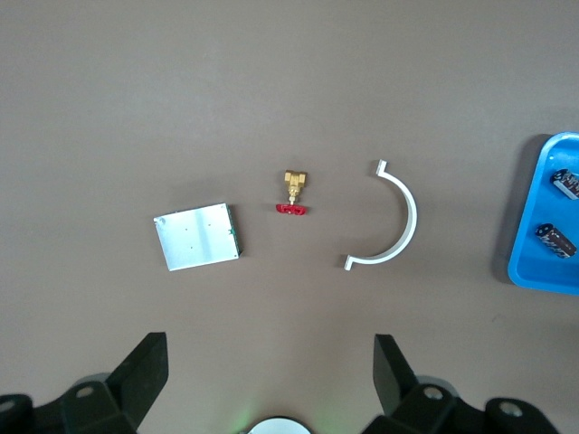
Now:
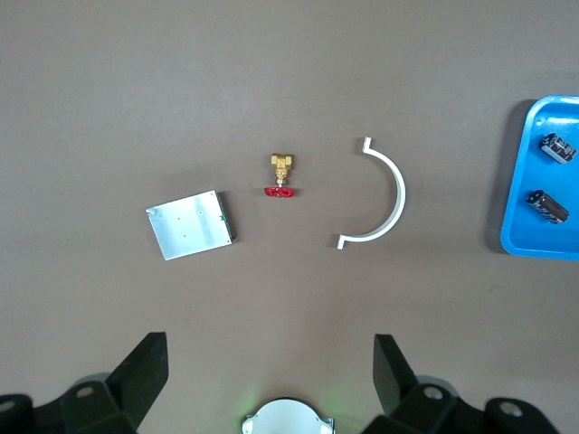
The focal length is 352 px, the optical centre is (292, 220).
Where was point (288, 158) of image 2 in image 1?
[301, 176]
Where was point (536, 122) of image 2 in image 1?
[549, 157]
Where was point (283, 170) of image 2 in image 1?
[296, 187]
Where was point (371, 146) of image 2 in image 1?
[385, 170]
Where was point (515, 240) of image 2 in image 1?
[522, 271]
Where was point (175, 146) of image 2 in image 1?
[187, 156]
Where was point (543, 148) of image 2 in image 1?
[555, 183]
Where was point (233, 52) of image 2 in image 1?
[254, 67]
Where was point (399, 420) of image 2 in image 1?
on the gripper
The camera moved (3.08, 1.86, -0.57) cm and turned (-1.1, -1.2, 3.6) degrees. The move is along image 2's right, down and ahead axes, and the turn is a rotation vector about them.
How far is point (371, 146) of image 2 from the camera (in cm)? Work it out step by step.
Match in image 1: (385, 170)
Lens distortion: small
With the camera's turn undone = (385, 170) rotated by (1.1, 1.2, -3.6) degrees = (390, 157)
Shift in x = 390 - 371 = 19 px
Pixels from centre = 390 - 292 = 98 px
Depth = (focal length * move right - pixels from centre * move ahead) / shift = (352 * 3.08 - 98 * (-0.57)) / 19 = (1084.16 - (-55.86)) / 19 = 1140.02 / 19 = 60.0 cm
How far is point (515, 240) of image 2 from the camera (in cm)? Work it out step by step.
Match in image 1: (522, 271)
Lens distortion: small
With the camera's turn undone = (522, 271) rotated by (1.1, 1.2, -3.6) degrees = (535, 250)
Shift in x = 535 - 515 = 20 px
Pixels from centre = 535 - 292 = 243 px
Depth = (focal length * move right - pixels from centre * move ahead) / shift = (352 * 3.08 - 243 * (-0.57)) / 20 = (1084.16 - (-138.51)) / 20 = 1222.67 / 20 = 61.1 cm
